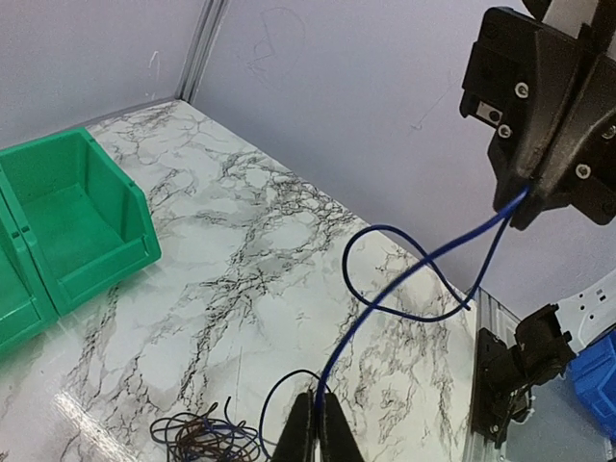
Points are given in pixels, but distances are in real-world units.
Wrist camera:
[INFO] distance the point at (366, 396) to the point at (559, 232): 451 mm.
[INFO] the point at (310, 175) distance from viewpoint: 619 mm.
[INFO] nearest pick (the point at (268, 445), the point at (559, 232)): The point at (268, 445).
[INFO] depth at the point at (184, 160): 456 mm.
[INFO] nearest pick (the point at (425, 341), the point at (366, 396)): The point at (366, 396).
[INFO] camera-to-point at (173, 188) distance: 408 mm.
